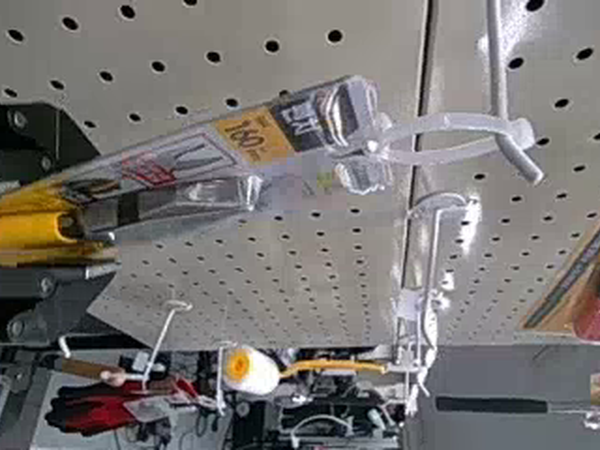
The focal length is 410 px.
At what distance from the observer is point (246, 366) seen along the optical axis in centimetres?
40.9

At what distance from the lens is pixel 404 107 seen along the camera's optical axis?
0.221 metres

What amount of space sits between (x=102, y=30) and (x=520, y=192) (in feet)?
0.891

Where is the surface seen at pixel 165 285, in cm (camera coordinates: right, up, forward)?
(-14.8, -6.7, 43.9)

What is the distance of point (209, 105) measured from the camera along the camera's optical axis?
0.221m

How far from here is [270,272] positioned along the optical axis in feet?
1.327

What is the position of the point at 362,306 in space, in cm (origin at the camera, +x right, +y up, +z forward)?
(7.3, -9.6, 48.2)

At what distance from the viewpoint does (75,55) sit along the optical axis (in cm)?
19.5

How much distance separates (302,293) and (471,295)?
18.1 centimetres

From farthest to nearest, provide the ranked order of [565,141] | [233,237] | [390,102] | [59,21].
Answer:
[233,237] → [565,141] → [390,102] → [59,21]

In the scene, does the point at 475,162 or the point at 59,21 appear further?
the point at 475,162

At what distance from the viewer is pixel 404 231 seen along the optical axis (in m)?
0.332

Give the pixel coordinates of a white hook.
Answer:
(497, 87)

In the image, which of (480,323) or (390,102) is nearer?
(390,102)

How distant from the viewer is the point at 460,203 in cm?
29.4

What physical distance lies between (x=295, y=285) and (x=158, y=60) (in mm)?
283

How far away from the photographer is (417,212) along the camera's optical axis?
0.305 m
